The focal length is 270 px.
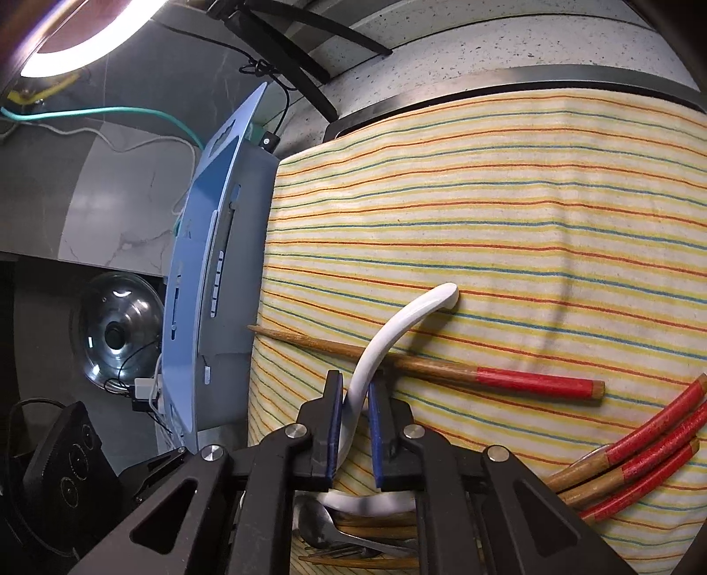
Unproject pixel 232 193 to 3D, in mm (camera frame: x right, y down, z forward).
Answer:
(-92, -85, 178)

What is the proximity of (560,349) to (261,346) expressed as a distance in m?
0.183

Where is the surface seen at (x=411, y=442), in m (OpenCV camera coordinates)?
(0.017, 0.042, 0.076)

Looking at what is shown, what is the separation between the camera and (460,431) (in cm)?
9.3

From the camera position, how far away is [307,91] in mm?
195

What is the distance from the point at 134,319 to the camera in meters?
0.504

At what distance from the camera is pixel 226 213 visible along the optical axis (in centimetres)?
17.6

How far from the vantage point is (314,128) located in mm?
254

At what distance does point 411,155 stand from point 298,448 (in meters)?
0.136

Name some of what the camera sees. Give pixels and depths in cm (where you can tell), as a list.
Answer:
- pot lid (117,332)
- metal fork (345,549)
- single red-ended chopstick (508,381): 8.0 cm

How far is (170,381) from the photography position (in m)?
0.271

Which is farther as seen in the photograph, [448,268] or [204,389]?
[204,389]

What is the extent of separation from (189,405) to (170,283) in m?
0.154

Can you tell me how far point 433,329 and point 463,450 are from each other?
0.050 meters

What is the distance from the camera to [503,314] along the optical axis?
8.8 cm

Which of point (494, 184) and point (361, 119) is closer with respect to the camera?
point (494, 184)

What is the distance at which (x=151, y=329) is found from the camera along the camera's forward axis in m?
0.529

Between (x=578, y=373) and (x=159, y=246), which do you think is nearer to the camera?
(x=578, y=373)
